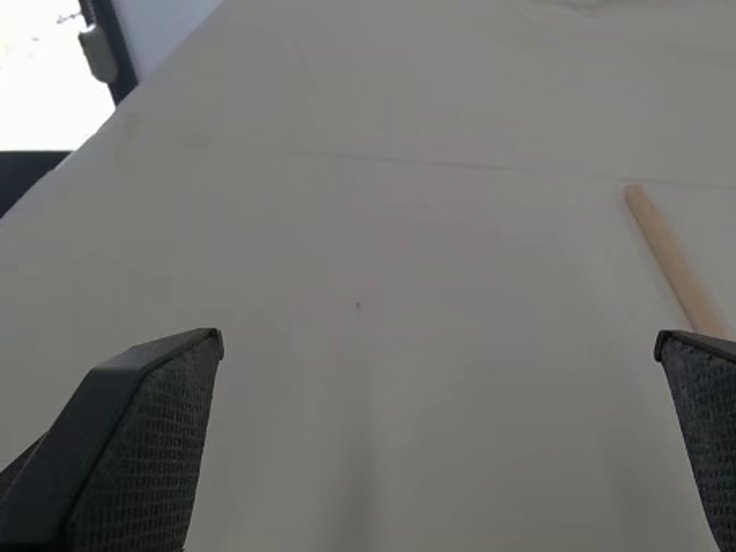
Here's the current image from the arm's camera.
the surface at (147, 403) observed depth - 7.3 centimeters
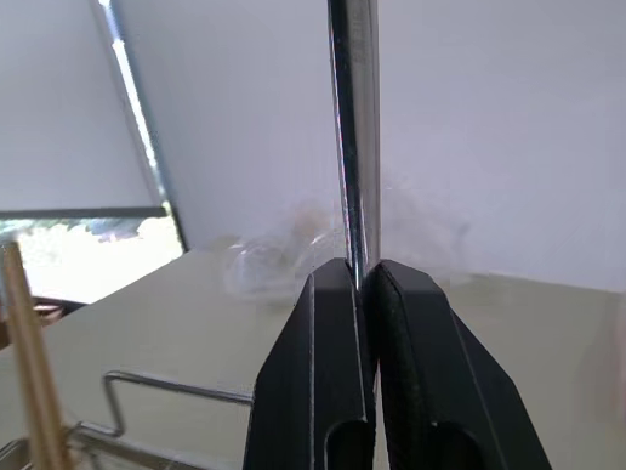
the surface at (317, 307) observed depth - 7.7 centimeters
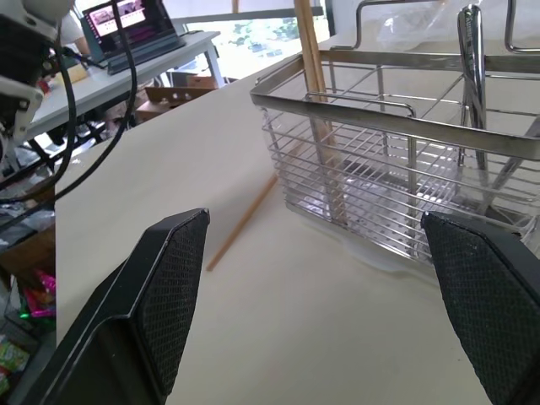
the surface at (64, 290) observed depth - 36.1 centimeters
